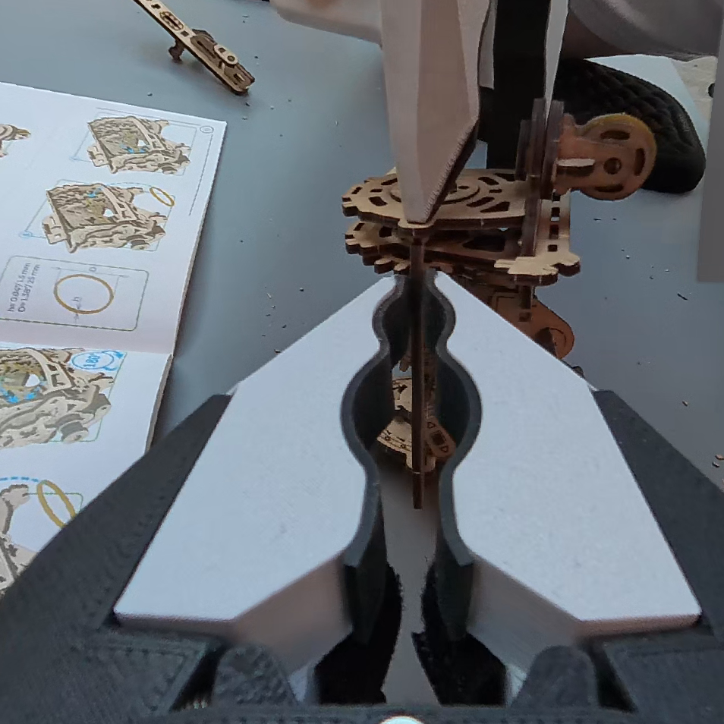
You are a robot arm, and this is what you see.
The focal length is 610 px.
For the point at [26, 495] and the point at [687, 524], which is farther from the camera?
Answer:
the point at [26, 495]
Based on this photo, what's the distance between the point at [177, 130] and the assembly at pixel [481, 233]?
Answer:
204 millimeters
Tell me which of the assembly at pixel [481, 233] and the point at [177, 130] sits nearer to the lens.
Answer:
the assembly at pixel [481, 233]
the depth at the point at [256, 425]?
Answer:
92 millimeters
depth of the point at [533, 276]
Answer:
139 millimeters
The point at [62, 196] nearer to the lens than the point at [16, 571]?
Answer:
no
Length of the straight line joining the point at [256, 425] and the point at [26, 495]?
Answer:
108 millimeters
